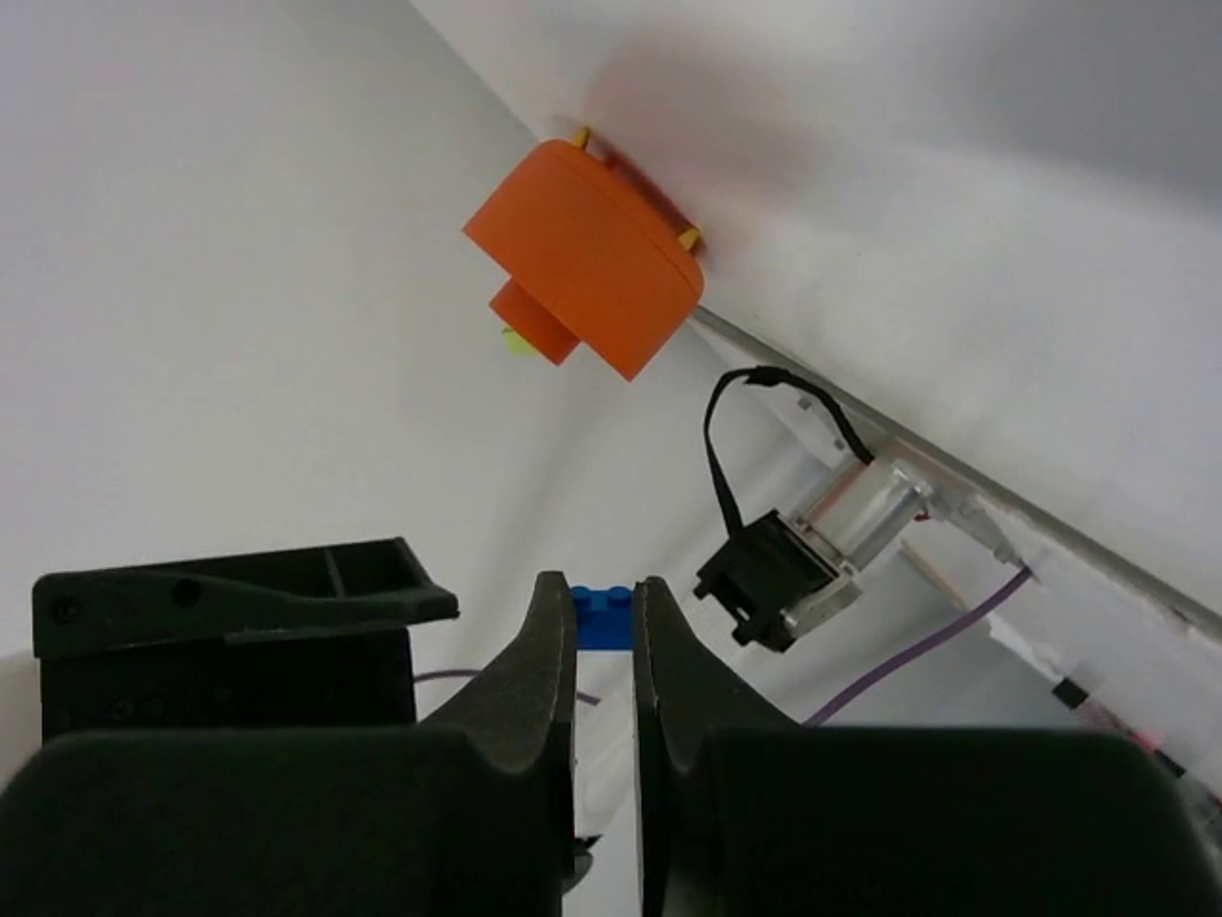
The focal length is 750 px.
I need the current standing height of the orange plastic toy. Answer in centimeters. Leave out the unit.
11

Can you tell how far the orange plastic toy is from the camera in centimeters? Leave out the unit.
43

